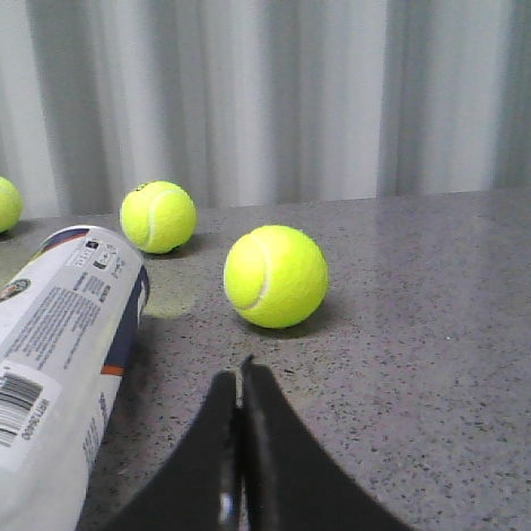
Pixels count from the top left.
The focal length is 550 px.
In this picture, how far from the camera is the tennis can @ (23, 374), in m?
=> 0.199 m.
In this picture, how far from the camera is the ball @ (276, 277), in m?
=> 0.333 m.
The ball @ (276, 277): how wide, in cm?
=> 6.7 cm wide.
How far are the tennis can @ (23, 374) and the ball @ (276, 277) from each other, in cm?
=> Close to 17.0 cm.
